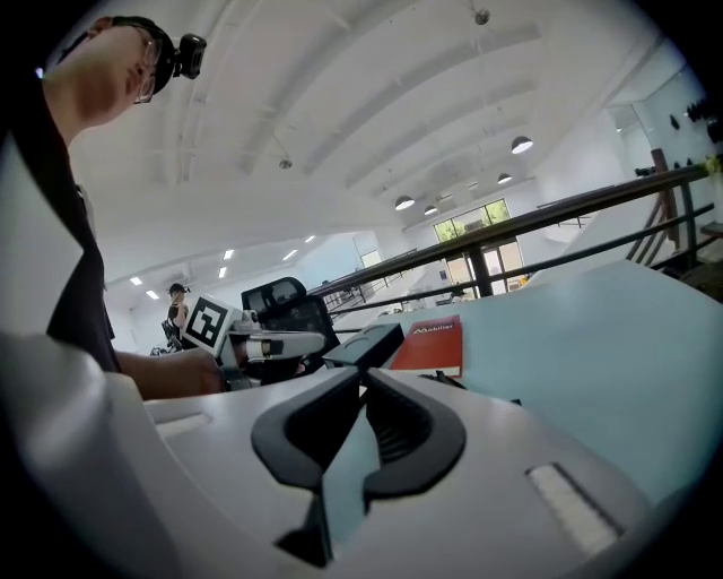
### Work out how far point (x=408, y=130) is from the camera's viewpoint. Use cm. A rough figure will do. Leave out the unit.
305

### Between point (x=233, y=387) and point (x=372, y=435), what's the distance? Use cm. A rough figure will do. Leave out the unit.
25

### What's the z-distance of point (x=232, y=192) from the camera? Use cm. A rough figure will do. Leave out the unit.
258

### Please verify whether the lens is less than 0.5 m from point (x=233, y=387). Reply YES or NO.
YES

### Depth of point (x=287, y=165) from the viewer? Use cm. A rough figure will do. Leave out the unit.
210

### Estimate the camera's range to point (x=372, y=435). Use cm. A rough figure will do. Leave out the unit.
26

